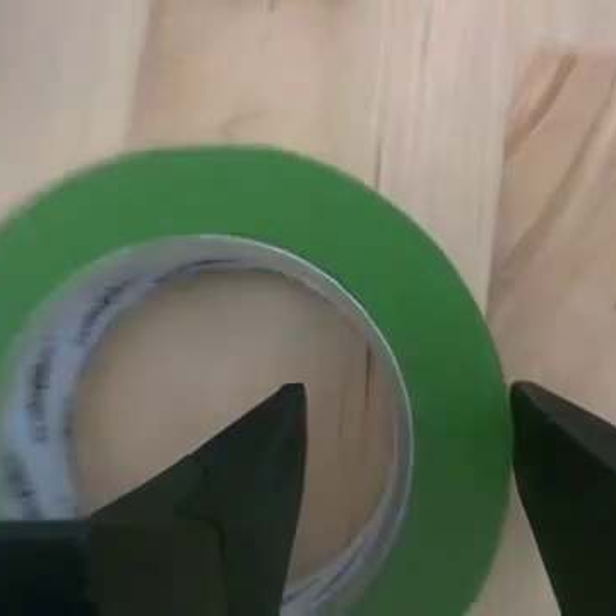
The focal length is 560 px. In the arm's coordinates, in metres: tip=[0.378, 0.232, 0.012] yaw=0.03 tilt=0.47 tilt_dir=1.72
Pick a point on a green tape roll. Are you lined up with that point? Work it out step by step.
Green tape roll: at (236, 195)
Going straight down, the gripper lands at: (411, 405)
Offset right in the picture ≈ -0.033 m
Offset up in the picture ≈ 0.040 m
Picture right, in the arm's axes = (cos(yaw), sin(yaw)) = (cos(0.03), sin(0.03)) = (1.000, 0.030)
Picture up, in the arm's axes = (-sin(yaw), cos(yaw)) = (-0.030, 1.000)
Move = offset right × picture right + offset up × picture up = -0.033 × (1.000, 0.030) + 0.040 × (-0.030, 1.000) = (-0.034, 0.039) m
Goal = tip + move = (0.378, 0.232) + (-0.034, 0.039) = (0.344, 0.271) m
Length of the move = √((-0.034)² + 0.039²) = 0.052 m
Lined up (within 0.02 m)? 0.052 ≥ 0.02, so no
